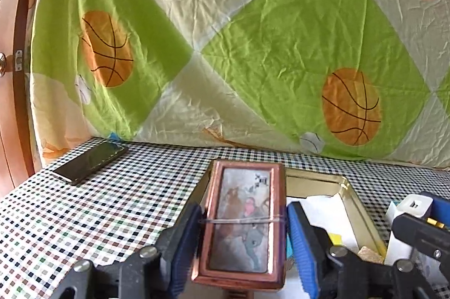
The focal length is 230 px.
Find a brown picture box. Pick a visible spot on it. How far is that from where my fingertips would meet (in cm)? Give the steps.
Where the fingertips would meet: at (242, 209), depth ≈ 13.1 cm
Brown picture box: at (242, 244), depth ≈ 10.0 cm
Ahead = object depth - fingertip depth = 10.0 - 13.1 = -3.1 cm
Right of the fingertips ≈ 0.0 cm
Down from the fingertips ≈ 0.9 cm
Straight-line distance = √(ahead² + right² + down²) = √((-3.1)² + 0.0² + 0.9²) = 3.2 cm
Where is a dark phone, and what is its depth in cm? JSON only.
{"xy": [95, 157], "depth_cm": 36.6}
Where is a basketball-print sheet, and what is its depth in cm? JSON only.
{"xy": [290, 22], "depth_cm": 36.6}
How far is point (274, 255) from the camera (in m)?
0.097
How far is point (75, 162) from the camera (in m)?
0.341
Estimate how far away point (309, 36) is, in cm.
37.6
